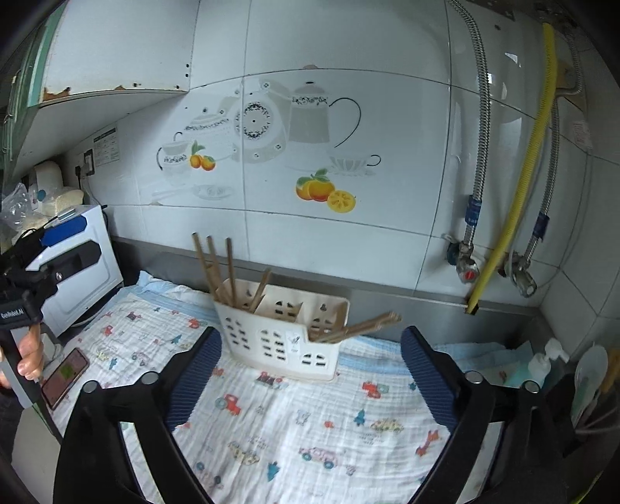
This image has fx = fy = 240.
| proximity winner point (x=169, y=289) vs point (x=206, y=72) | Point (x=206, y=72) |
| the cloth near (x=310, y=418) distance to camera | 307 mm |
| the white slotted utensil holder near (x=285, y=341) depth from viewpoint | 322 mm |
| depth to point (x=473, y=272) | 289 mm |
| distance from camera to point (x=231, y=187) | 410 mm |
